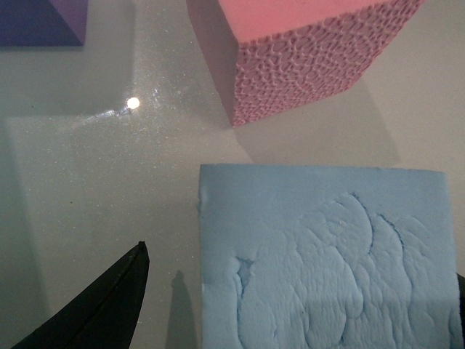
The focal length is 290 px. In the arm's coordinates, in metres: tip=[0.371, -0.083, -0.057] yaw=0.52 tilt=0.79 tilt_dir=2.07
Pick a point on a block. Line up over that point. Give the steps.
Block: pixel (327, 254)
Where the gripper would land: (257, 239)
Gap right in the picture ≈ 0.010 m
Gap up in the picture ≈ -0.006 m
Picture right, in the arm's axes = (cos(yaw), sin(yaw)) = (cos(0.52), sin(0.52)) = (0.868, 0.497)
Picture up, in the arm's axes = (-sin(yaw), cos(yaw)) = (-0.497, 0.868)
Move = gap right × picture right + gap up × picture up = 0.010 × (0.868, 0.497) + (-0.006) × (-0.497, 0.868) = (0.012, 0.000) m
Goal = tip + move = (0.371, -0.083) + (0.012, 0.000) = (0.383, -0.083) m
Distance to move = √(0.012² + 0.000²) = 0.012 m
Lined up before the move (within 0.02 m)? 0.012 < 0.02, so yes
